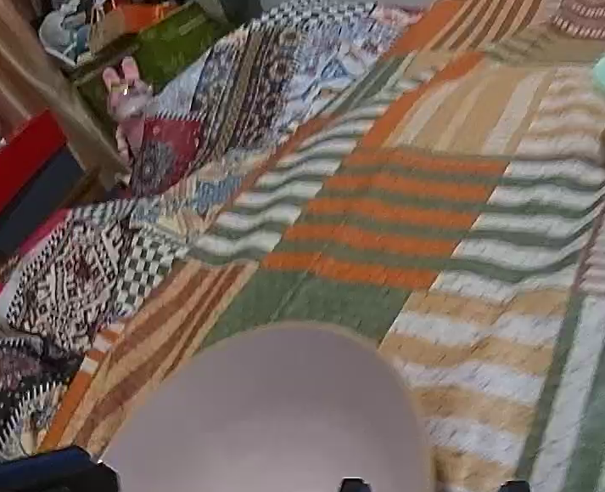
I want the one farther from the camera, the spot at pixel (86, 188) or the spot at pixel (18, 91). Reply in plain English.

The spot at pixel (18, 91) is deeper.

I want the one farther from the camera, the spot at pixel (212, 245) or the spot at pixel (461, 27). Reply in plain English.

The spot at pixel (461, 27) is deeper.

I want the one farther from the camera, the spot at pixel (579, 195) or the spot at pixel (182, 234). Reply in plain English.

The spot at pixel (182, 234) is deeper.

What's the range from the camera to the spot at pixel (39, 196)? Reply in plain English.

Somewhere near 99.2cm.

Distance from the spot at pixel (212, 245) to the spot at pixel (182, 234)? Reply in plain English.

30.2cm

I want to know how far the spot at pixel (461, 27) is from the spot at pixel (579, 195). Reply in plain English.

About 47.3cm, straight-line.

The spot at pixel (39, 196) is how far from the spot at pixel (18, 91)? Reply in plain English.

It's about 79.2cm.

